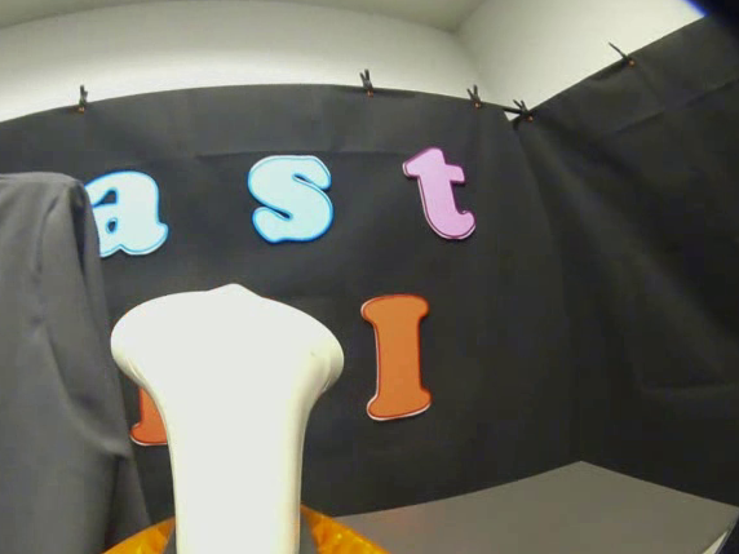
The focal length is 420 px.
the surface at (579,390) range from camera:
1.137 m.
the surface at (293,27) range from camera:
1.585 m.
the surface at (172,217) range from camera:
0.912 m.
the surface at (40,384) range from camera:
0.186 m.
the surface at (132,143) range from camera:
0.942 m.
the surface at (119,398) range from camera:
0.216 m.
